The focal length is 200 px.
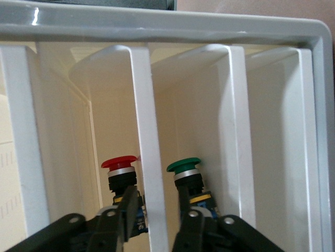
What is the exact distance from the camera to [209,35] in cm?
13.2

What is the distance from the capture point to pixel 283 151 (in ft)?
0.618

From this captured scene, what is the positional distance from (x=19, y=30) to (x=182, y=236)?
128 mm

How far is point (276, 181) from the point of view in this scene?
0.656ft

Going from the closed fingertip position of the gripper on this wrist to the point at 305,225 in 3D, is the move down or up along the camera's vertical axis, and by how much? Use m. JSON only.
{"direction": "down", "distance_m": 0.022}

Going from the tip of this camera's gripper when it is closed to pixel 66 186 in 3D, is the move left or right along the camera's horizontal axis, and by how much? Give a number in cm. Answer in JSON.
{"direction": "left", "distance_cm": 6.7}

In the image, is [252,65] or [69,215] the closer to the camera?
[69,215]

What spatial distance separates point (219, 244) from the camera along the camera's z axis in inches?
4.16

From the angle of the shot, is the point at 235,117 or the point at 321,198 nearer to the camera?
the point at 235,117

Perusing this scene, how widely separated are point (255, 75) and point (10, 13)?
200 mm

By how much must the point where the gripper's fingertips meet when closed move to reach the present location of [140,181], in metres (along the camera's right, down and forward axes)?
(-0.016, -0.012, 0.026)

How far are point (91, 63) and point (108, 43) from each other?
0.032 m

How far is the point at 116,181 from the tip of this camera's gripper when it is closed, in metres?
0.049

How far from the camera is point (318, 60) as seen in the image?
15.9 centimetres

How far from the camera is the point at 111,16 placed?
11.1 centimetres

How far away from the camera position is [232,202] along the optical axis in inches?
6.20

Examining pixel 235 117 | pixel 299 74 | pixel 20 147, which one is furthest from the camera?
pixel 299 74

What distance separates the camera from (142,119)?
4.86 inches

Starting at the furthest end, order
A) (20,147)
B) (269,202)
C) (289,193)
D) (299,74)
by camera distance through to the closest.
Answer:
1. (269,202)
2. (289,193)
3. (299,74)
4. (20,147)

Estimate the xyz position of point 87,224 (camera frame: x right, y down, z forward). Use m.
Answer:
(-0.046, 0.054, 0.113)

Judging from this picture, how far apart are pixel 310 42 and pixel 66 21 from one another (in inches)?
6.86

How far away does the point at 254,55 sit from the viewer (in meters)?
0.172

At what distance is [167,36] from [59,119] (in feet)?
0.332

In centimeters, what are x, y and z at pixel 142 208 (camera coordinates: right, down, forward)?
(-2.4, 7.0, 17.7)

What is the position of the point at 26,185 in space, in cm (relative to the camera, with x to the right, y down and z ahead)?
(-7.6, 3.1, 10.8)

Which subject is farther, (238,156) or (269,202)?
(269,202)

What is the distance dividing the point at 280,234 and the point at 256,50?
0.177m
